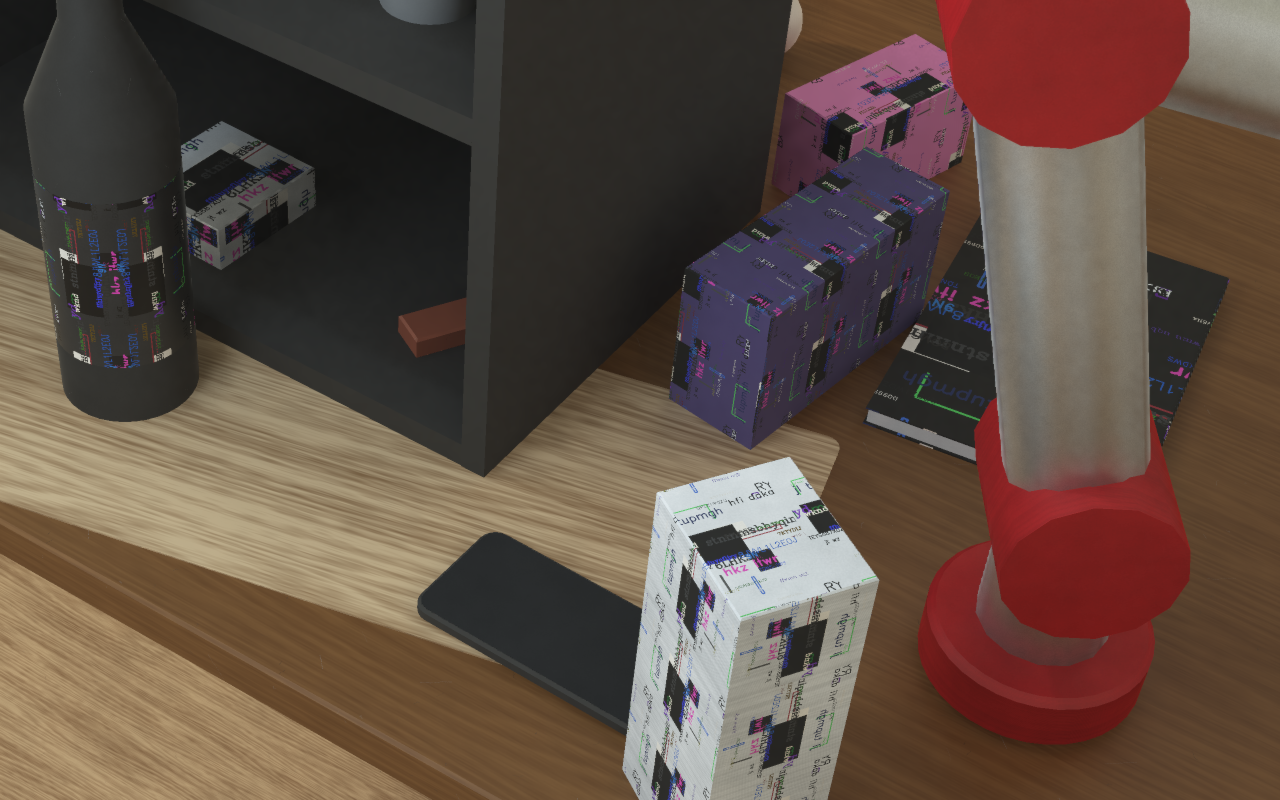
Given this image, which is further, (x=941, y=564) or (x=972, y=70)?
(x=941, y=564)

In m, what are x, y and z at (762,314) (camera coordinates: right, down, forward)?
(0.066, -0.046, 1.092)

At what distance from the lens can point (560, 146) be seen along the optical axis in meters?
1.03

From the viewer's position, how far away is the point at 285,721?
2.12 meters

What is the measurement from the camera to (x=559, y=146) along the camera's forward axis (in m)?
1.03

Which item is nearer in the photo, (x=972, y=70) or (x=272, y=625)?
(x=972, y=70)

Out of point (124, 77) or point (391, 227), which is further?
point (391, 227)

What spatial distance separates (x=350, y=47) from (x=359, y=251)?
24.1 cm

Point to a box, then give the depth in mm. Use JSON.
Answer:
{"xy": [240, 192], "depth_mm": 1218}

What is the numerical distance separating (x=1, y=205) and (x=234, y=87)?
0.19 metres

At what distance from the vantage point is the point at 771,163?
4.491 ft

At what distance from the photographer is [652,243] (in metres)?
1.19

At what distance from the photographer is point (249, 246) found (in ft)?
4.01

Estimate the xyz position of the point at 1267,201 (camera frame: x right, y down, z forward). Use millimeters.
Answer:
(428, -135, 1384)

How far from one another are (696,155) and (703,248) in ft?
0.29

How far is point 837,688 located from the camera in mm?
866

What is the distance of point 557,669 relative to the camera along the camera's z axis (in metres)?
1.01

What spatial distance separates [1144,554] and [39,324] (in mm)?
645
